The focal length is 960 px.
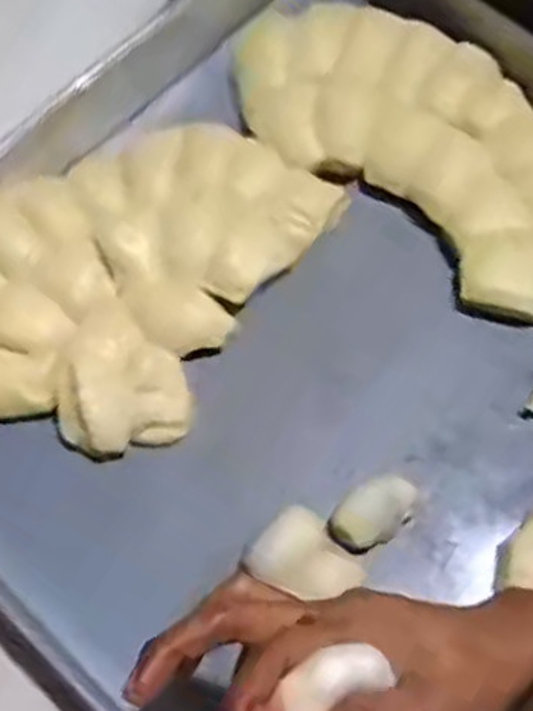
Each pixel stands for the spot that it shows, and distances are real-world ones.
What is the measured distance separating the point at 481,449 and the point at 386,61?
0.266 m

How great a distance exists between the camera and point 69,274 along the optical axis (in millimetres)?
602

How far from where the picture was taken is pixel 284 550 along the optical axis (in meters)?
0.537

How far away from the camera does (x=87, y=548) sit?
553 mm

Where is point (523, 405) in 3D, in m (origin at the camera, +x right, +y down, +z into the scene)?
(0.153, 0.031, 0.571)

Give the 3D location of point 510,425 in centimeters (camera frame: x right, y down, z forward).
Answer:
(14.5, 4.2, 56.5)

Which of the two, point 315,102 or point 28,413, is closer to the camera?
point 28,413

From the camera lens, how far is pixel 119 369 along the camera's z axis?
0.574 m

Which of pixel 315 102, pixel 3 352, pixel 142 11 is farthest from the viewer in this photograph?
pixel 142 11

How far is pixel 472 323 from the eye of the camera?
597mm

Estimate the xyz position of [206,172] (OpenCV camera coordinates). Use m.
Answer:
(-0.037, -0.111, 0.635)

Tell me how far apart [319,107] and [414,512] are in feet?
0.891

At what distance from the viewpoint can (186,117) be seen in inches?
25.41

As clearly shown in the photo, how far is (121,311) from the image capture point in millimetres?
590

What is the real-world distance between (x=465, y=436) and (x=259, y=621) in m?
0.250

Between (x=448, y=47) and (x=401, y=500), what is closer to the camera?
(x=401, y=500)

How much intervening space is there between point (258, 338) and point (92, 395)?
10.6cm

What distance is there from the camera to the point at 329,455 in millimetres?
566

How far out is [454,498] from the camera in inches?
21.53

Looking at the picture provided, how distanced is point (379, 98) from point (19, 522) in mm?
351

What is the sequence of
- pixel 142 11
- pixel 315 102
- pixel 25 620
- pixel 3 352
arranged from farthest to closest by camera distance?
pixel 142 11 → pixel 315 102 → pixel 3 352 → pixel 25 620

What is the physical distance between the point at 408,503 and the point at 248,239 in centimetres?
19.6

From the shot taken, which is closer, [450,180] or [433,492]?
[433,492]
